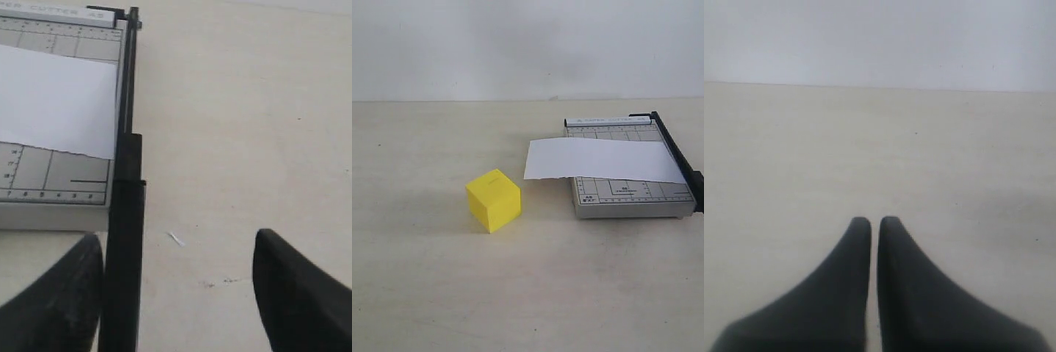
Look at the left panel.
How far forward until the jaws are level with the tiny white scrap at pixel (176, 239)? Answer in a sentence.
Depth-wise, along the approach, the tiny white scrap at pixel (176, 239) lies in front of the fingers by 13.5 cm.
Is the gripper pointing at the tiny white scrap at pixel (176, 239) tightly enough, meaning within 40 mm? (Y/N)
N
